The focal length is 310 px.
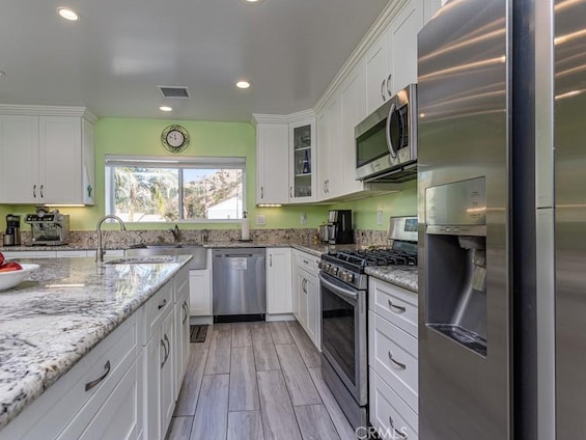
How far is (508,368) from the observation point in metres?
0.79

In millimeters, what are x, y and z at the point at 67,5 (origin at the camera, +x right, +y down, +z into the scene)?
(-1347, -1280, 1825)

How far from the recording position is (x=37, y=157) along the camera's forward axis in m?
3.46

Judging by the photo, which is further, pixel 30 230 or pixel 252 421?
pixel 30 230

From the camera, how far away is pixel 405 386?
4.39ft

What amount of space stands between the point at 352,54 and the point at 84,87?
251 cm

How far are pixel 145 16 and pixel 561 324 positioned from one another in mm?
2462

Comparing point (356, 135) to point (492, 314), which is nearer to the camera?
point (492, 314)

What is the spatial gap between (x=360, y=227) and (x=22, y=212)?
13.3 feet

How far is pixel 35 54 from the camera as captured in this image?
2347mm

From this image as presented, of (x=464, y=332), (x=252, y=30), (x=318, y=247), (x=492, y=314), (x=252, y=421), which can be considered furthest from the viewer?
(x=318, y=247)

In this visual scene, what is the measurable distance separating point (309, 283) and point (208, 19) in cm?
220

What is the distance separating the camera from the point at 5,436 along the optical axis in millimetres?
445

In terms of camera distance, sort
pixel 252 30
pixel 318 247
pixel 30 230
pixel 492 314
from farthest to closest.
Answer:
pixel 30 230 → pixel 318 247 → pixel 252 30 → pixel 492 314

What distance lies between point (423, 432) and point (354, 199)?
8.22ft

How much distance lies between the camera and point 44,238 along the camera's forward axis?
3.50m

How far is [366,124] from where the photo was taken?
6.91 feet

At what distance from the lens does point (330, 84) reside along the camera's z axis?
298 cm

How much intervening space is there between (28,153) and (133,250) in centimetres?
167

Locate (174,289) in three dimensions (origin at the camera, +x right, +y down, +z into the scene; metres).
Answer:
(-0.70, 0.41, 1.84)

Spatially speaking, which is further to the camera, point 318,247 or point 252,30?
point 318,247

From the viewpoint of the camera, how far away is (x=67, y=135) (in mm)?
3497

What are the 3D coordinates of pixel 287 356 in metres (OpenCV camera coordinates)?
(-0.05, 1.17, 2.70)
